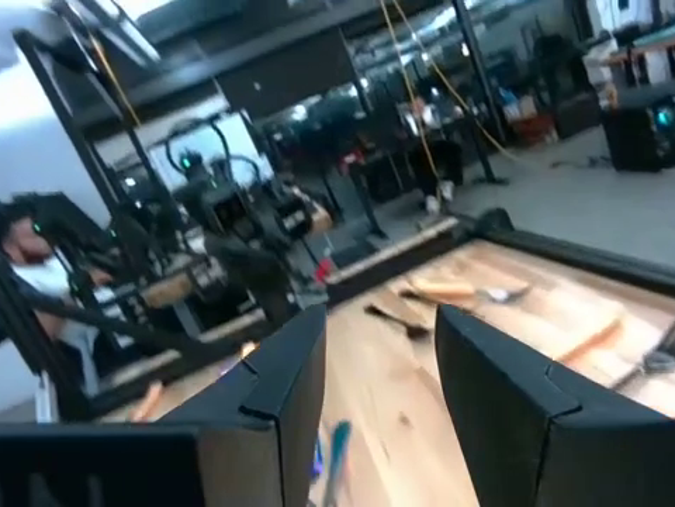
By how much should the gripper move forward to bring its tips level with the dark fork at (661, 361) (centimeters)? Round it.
19 cm
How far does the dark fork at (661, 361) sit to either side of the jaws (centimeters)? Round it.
right: 22 cm
